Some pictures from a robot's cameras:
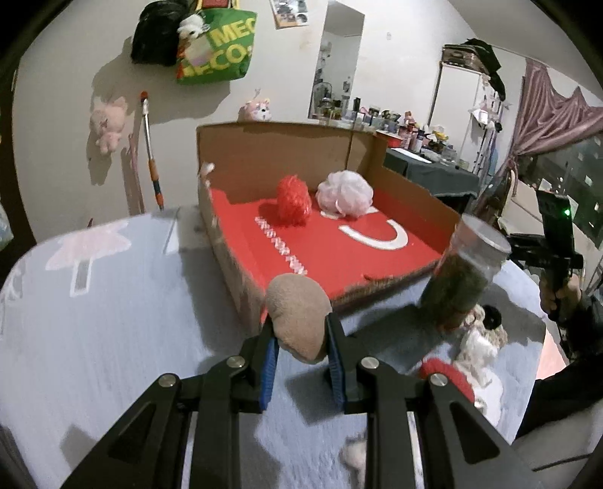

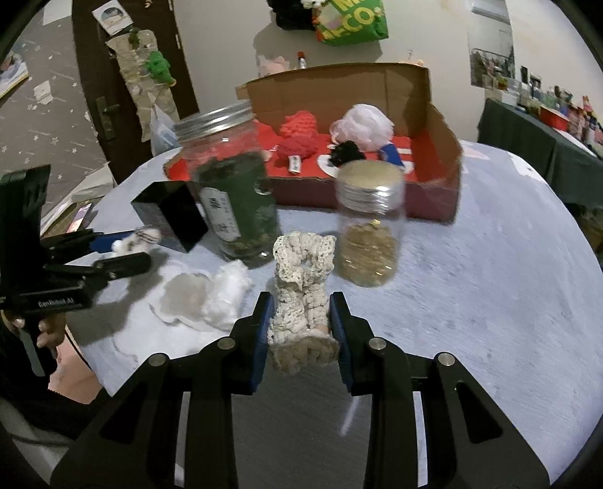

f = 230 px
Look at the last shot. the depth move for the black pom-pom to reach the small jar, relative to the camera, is closer
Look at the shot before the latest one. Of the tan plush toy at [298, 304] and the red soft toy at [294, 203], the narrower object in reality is the tan plush toy.
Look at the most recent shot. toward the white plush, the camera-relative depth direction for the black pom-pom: closer
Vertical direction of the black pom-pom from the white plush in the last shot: up
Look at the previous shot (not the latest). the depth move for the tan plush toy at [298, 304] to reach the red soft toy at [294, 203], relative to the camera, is farther
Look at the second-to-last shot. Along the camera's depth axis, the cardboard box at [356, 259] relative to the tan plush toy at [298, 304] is farther.
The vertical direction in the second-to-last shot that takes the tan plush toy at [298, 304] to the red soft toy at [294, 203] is up.
